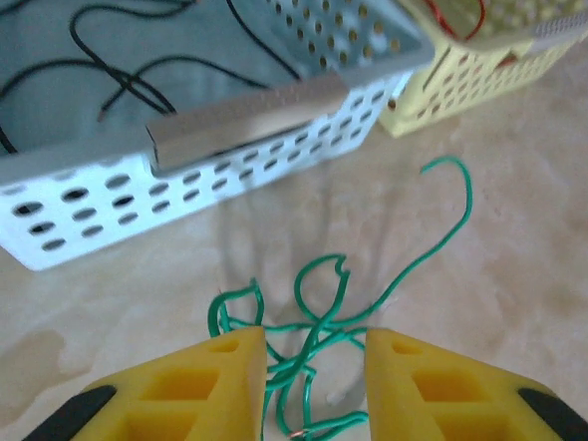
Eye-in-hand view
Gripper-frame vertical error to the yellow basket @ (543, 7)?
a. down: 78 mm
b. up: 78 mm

b.

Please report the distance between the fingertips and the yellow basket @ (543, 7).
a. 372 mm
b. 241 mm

a.

